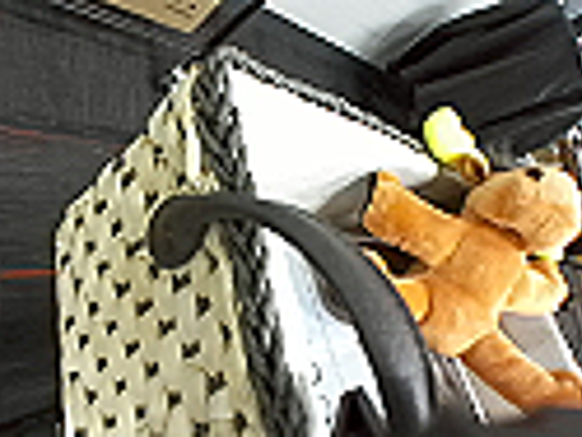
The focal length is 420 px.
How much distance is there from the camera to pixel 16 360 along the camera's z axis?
32.55 inches

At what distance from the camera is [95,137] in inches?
43.34

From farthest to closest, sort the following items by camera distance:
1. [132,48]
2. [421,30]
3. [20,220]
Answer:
[421,30] > [132,48] > [20,220]

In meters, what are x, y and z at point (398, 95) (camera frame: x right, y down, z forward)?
(0.603, -0.693, 2.346)

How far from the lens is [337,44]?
6.280 feet

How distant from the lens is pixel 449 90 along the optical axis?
5.017 feet

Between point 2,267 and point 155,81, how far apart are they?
0.685 meters

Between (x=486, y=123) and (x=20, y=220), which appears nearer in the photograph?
(x=20, y=220)

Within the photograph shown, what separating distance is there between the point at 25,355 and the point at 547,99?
158.5cm

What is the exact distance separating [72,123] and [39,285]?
420 mm

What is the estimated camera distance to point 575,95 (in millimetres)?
1279

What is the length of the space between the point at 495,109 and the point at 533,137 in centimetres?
15.4

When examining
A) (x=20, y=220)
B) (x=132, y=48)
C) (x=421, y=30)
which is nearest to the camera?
(x=20, y=220)

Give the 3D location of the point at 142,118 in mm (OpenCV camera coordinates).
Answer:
(-427, -288, 1217)

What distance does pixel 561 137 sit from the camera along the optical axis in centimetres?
134.7

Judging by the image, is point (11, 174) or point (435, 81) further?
point (435, 81)

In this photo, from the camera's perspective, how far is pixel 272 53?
5.650 ft

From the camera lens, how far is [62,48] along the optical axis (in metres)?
1.108

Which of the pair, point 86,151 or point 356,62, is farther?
point 356,62

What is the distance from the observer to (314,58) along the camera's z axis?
194.0 centimetres

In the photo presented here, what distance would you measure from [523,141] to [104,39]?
1354 millimetres

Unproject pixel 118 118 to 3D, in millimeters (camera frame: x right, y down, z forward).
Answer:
(-473, -275, 1166)

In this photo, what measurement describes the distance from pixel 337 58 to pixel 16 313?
1675 millimetres
